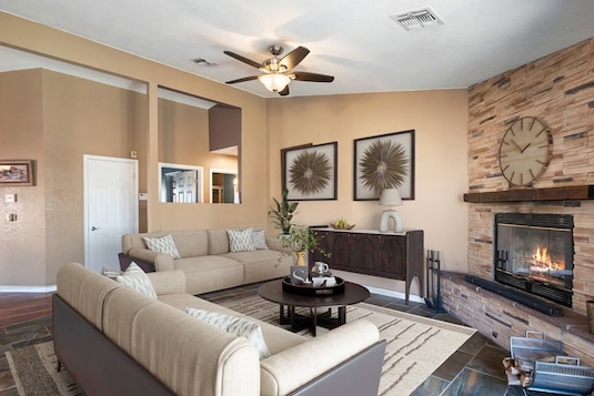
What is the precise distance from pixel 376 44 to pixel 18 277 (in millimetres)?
5725

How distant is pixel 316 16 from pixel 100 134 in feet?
13.7

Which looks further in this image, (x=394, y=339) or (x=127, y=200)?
(x=127, y=200)

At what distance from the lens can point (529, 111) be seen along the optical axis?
11.2ft

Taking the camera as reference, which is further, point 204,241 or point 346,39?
point 204,241

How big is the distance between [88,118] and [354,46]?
430 centimetres

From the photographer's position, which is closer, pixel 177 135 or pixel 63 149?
pixel 63 149

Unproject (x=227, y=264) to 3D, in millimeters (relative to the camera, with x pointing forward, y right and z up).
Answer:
(4729, -994, -950)

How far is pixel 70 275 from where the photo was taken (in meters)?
2.22

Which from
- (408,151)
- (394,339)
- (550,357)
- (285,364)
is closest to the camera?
(285,364)

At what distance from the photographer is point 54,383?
2.27 metres

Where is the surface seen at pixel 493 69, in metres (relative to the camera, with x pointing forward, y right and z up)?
(3.78, 2.16, 1.41)

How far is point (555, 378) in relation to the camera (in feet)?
7.08

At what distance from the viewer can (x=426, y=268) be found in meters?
4.39

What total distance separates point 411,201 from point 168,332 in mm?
4077

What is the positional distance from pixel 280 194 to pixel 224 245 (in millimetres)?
1483

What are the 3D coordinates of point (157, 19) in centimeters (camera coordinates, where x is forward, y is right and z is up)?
(343, -141, 180)

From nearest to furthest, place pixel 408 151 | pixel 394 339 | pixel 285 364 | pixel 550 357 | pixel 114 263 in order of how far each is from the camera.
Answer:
pixel 285 364 → pixel 550 357 → pixel 394 339 → pixel 408 151 → pixel 114 263

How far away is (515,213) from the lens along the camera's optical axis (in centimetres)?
349

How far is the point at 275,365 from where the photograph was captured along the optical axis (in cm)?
119

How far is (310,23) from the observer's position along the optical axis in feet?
10.7

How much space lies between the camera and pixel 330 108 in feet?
18.4

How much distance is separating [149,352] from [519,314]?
2942 mm
